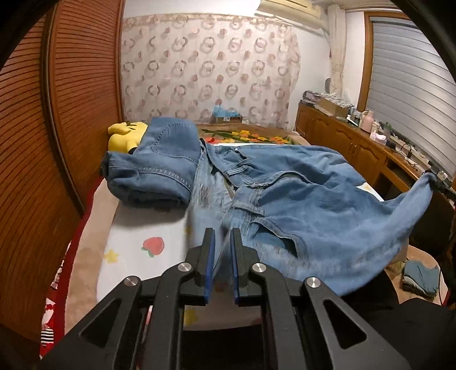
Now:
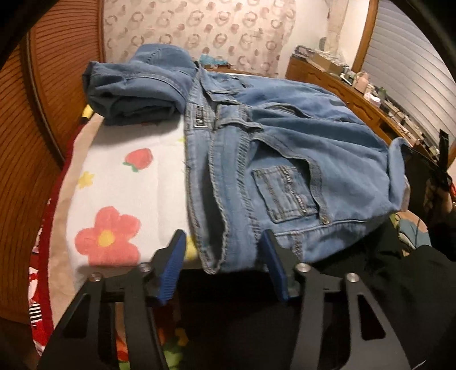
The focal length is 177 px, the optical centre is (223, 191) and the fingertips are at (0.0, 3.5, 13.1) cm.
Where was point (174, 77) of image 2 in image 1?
[179, 170]
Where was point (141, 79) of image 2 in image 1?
[152, 175]
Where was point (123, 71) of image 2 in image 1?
[136, 164]
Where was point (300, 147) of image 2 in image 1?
[291, 228]
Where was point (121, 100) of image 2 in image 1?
[136, 191]
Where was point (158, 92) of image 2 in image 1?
[166, 190]
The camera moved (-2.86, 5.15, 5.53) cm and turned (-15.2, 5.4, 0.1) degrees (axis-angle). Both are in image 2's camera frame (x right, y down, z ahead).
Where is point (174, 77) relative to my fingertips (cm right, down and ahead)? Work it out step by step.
In image 1: (179, 170)
Lens distortion: too large to triangulate
Estimated depth ≈ 19.8 cm
Right of the camera ≈ -6.6 cm
Down from the camera ≈ -15.6 cm
From the fingertips = (right, down, depth) - fingertips = (-6.6, -15.6, 19.8) - (0.0, 3.5, 13.1) = (-6.6, -19.1, 6.7) cm
If I closed now, would that point be between the fingertips? no
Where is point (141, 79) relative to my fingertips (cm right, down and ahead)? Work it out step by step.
In image 1: (152, 175)
Lens distortion: too large to triangulate
Estimated depth ≈ 17.0 cm
Right of the camera ≈ -10.2 cm
Down from the camera ≈ -14.0 cm
From the fingertips = (right, down, depth) - fingertips = (-10.2, -14.0, 17.0) - (0.0, 3.5, 13.1) = (-10.2, -17.5, 3.9) cm
If I closed now, would that point be between the fingertips? no
